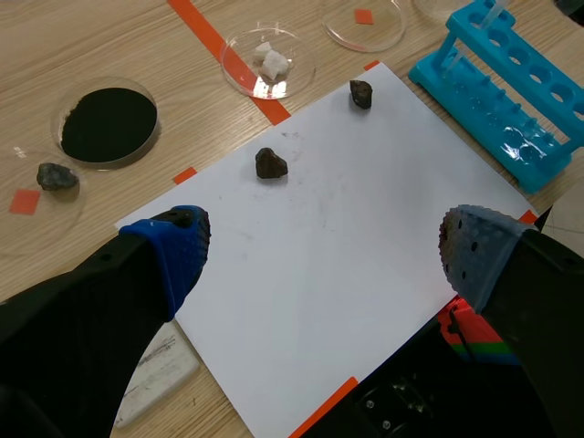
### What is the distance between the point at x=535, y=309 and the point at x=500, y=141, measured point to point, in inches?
11.6

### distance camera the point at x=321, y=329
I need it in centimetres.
26.8

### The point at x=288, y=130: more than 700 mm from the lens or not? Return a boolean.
false

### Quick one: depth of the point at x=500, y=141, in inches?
12.9

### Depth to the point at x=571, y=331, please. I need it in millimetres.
74

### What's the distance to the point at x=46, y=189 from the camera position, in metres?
0.275

